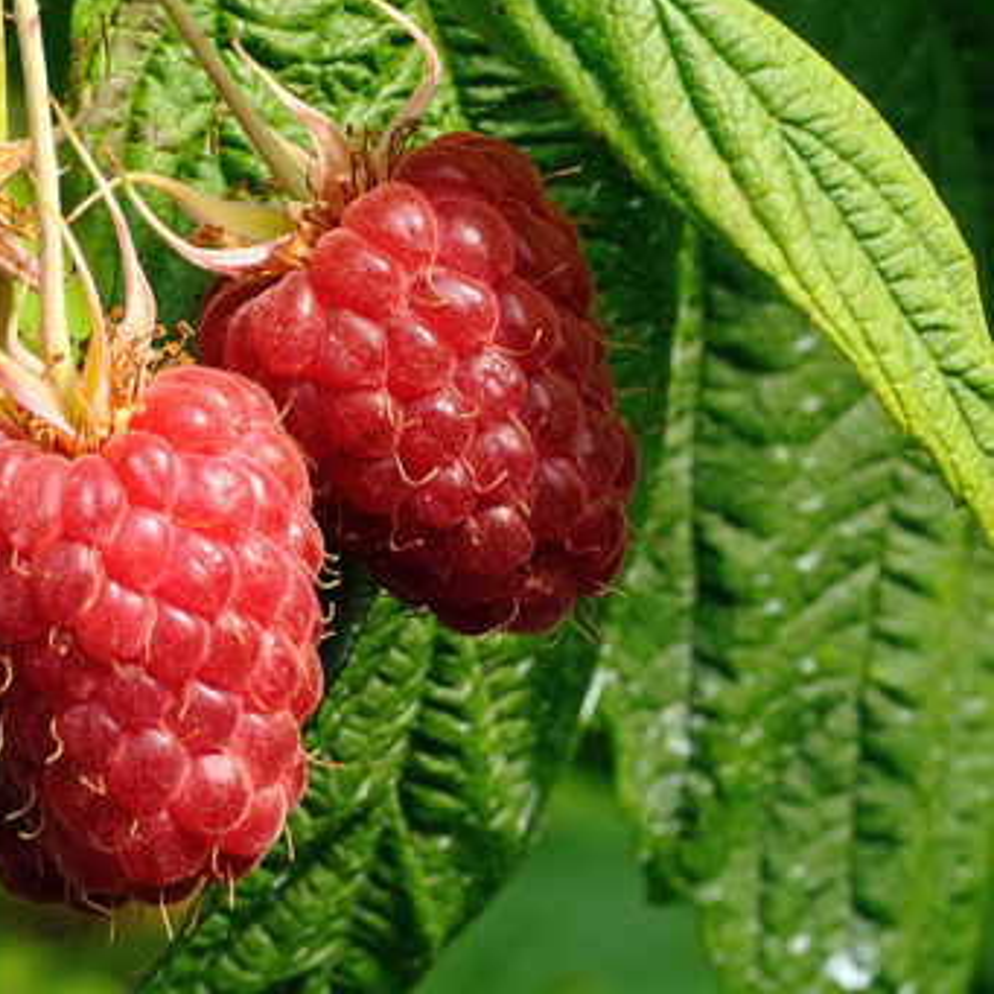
How long would a straight line from the raspberry at (106, 642) to the raspberry plant stem at (39, 132) be (cm)? Leave out the unit.
Answer:
2.3
